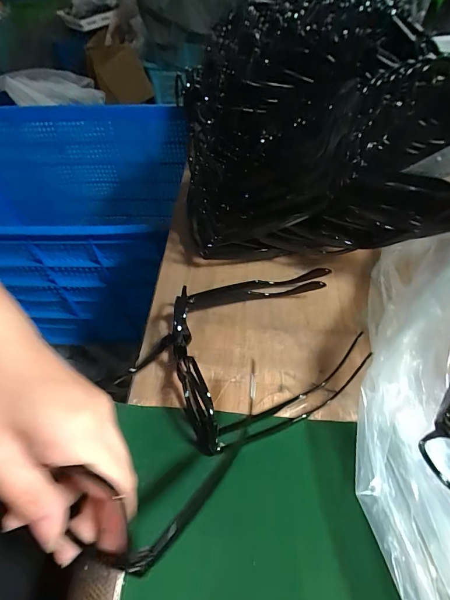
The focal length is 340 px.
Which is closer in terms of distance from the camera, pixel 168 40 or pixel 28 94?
pixel 28 94

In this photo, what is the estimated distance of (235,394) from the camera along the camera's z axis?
0.307 metres

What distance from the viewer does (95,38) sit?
1.644 meters

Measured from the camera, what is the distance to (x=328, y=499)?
0.248 meters

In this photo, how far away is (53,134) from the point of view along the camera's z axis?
862 mm

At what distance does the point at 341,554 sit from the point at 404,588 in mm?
43

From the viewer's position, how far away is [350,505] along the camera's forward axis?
243 mm

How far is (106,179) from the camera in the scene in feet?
3.089

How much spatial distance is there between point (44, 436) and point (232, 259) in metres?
0.282

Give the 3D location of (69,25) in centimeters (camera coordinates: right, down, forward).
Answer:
(-80.3, -141.5, 177.3)

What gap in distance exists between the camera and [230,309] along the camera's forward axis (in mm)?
365

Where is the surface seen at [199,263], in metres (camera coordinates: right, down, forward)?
(-0.030, -0.042, 0.402)

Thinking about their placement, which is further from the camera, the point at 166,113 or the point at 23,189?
the point at 23,189

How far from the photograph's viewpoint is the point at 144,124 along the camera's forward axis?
81.3 centimetres

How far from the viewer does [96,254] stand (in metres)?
0.607

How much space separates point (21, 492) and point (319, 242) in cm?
31.9

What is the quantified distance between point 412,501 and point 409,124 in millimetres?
374

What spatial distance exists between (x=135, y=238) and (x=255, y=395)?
14.31 inches

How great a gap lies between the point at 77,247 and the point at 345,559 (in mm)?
561

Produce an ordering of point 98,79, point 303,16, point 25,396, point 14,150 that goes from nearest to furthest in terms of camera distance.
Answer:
point 25,396
point 303,16
point 14,150
point 98,79

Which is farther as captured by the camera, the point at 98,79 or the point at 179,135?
the point at 98,79

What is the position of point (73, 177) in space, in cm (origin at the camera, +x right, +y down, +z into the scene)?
(-41.6, -33.6, 94.4)

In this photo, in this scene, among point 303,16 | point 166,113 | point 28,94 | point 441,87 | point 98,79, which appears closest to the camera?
point 441,87
